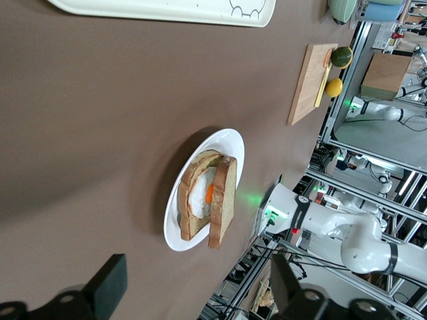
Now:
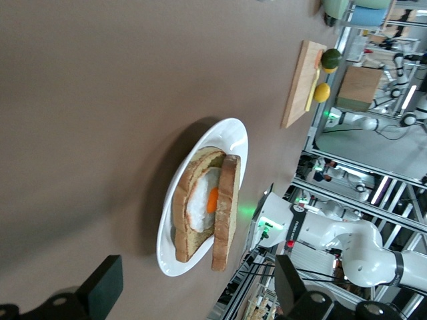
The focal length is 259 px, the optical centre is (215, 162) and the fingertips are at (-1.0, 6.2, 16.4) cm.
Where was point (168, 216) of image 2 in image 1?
[174, 204]
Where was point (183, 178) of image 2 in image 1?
[186, 176]
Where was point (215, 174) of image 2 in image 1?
[212, 172]
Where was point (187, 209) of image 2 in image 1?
[189, 200]
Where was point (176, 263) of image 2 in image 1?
[181, 241]
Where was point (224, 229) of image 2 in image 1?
[217, 217]
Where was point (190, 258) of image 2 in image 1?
[192, 237]
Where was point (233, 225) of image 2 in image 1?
[229, 213]
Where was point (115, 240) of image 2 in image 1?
[134, 221]
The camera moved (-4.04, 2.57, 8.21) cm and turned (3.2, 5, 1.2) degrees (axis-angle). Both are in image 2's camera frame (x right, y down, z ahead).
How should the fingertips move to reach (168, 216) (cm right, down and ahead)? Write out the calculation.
Match in image 1: (174, 204)
Lens distortion: small
With the camera's turn undone = (174, 204) rotated by (-3.2, -5, -1.2) degrees = (151, 221)
Shift in x = 151 - 168 = -17 px
Pixels from centre = 151 - 215 = -64 px
Depth = (focal length · move right - pixels from centre · move ahead) / shift = (259 · (-4.04) - (-64) · 8.21) / (-17) = (-1046.36 - (-525.44)) / (-17) = -520.92 / (-17) = 30.6 cm
Right of the camera = (x - centre x) · depth / focal length = (168 - 215) · 30.6 / 259 = -5.6 cm
Down from the camera = (y - centre y) · depth / focal length = (216 - 162) · 30.6 / 259 = 6.4 cm
Offset = (right, down, depth) - fingertips = (-5.6, 6.4, 30.6) - (-1.0, 6.2, 16.4) = (-4.6, 0.2, 14.2) cm
Would closing now pinch that exact spot? no
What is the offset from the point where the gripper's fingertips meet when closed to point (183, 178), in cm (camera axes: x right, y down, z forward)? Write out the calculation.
Match in image 1: (186, 176)
Lens distortion: small
With the camera's turn undone = (186, 176) rotated by (-3.2, -5, -1.2) degrees = (163, 192)
Shift in x = 163 - 183 = -20 px
Pixels from centre = 163 - 215 = -52 px
Depth = (focal length · move right - pixels from centre · move ahead) / shift = (259 · (-4.04) - (-52) · 8.21) / (-20) = (-1046.36 - (-426.92)) / (-20) = -619.44 / (-20) = 31.0 cm
Right of the camera = (x - centre x) · depth / focal length = (183 - 215) · 31.0 / 259 = -3.8 cm
Down from the camera = (y - centre y) · depth / focal length = (178 - 162) · 31.0 / 259 = 1.9 cm
Offset = (right, down, depth) - fingertips = (-3.8, 1.9, 31.0) - (-1.0, 6.2, 16.4) = (-2.8, -4.3, 14.6) cm
Would closing now pinch that exact spot? no
